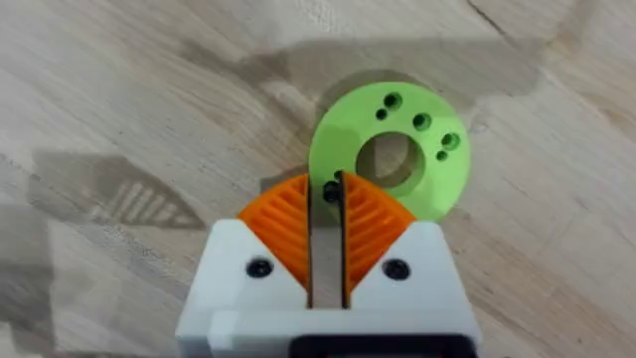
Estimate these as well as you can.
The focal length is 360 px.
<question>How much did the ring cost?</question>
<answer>I can't tell its price from the photo.</answer>
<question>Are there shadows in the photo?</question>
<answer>Yes, several shadows fall across the surface.</answer>
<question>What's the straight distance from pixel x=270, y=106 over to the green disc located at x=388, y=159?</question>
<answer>around 7.6 cm</answer>
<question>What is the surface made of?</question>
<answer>Light, wood-grained material</answer>
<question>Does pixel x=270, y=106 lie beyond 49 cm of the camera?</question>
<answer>nope</answer>
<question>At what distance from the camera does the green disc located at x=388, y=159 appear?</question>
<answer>around 21.8 cm</answer>
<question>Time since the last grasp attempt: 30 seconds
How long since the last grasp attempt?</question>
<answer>It has been 30 seconds since the last grasp attempt.</answer>
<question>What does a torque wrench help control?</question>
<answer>It helps control how tightly a bolt or nut is fastened.</answer>
